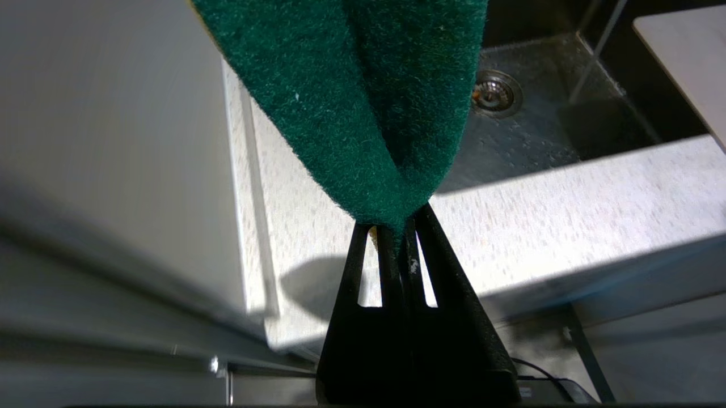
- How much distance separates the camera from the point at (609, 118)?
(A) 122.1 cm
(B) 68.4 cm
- (B)
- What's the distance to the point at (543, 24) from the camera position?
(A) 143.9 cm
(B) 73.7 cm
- (B)
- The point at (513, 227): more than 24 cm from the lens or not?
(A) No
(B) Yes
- (B)
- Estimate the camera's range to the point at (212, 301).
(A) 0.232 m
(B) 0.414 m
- (A)
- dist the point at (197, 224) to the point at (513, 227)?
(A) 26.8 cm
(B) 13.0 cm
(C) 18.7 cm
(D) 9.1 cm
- (A)
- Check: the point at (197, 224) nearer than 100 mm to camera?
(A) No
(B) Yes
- (A)
